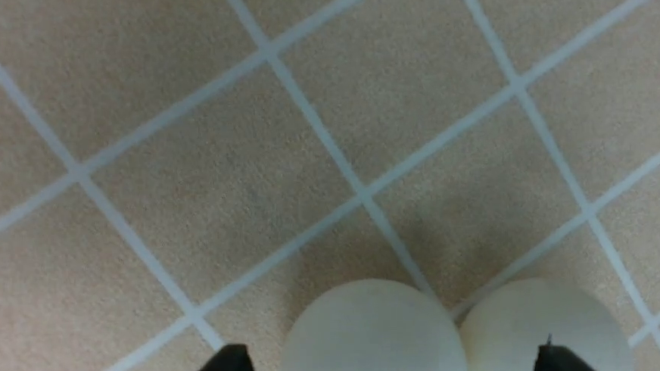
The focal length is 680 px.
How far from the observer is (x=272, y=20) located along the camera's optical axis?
6.01 inches

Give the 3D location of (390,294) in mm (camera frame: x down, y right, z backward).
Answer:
(22, 12, -135)

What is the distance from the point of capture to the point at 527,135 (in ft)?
0.55

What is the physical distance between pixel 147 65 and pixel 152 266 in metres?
0.04

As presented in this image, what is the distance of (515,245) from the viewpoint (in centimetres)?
17.0

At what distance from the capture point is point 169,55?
0.15 meters

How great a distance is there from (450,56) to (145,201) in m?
0.08

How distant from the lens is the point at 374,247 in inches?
6.35

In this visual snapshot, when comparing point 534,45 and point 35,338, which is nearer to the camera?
point 35,338

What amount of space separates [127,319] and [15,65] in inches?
2.20

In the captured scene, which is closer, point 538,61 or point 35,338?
point 35,338

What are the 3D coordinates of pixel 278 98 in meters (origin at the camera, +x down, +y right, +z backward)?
(-0.019, -0.011, -0.154)

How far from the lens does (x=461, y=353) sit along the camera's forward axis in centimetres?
13.7

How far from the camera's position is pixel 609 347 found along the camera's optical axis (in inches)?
5.51

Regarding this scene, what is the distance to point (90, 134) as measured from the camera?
0.15 meters

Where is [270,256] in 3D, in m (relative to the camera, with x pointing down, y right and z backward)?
(0.016, -0.013, -0.156)

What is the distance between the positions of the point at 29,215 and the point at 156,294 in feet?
0.10

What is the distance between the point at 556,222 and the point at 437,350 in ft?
0.19

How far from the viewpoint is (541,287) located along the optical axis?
0.483ft

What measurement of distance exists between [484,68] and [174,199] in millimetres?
78

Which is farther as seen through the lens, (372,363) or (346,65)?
(346,65)
